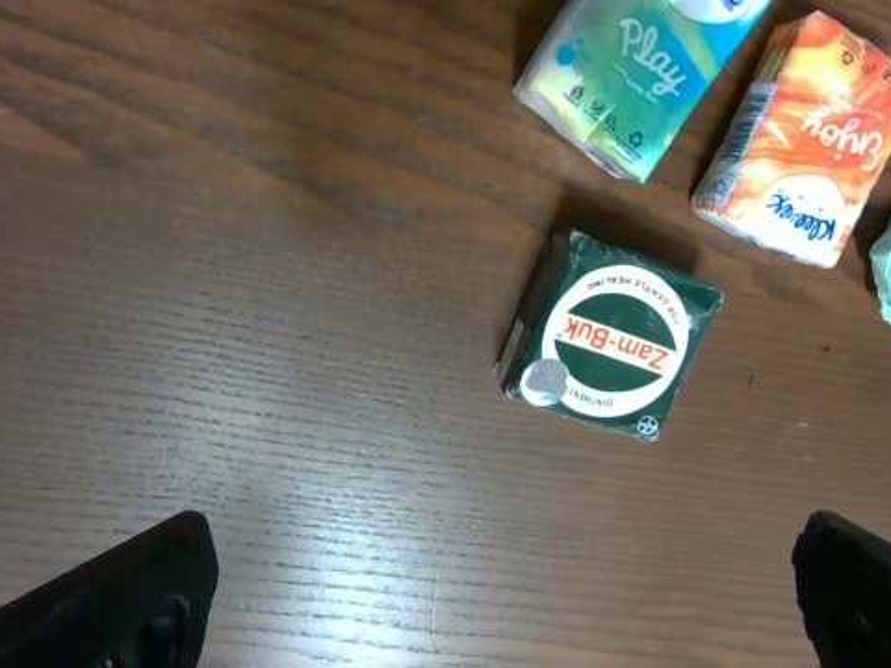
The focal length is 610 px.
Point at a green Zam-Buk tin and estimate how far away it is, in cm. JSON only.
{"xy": [617, 314], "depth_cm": 20.6}
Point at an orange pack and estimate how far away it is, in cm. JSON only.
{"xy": [832, 99], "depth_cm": 20.2}
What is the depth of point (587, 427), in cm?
24.5
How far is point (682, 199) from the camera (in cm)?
23.1
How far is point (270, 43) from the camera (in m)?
0.187
